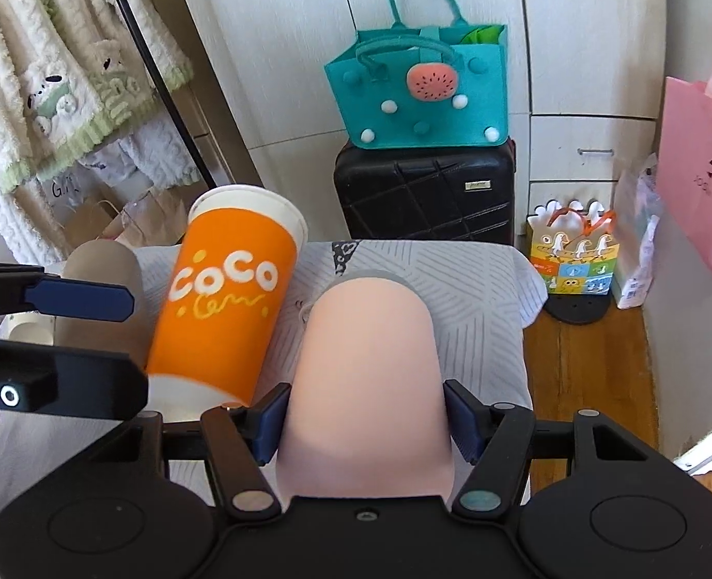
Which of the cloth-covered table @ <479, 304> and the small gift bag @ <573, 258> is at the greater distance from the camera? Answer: The small gift bag.
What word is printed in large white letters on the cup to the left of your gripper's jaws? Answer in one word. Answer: CoCo
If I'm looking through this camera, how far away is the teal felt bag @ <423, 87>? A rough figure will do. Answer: ~53 cm.
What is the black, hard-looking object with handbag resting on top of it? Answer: A black suitcase
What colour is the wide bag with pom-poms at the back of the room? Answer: Teal green
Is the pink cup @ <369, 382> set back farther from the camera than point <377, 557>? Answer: Yes.
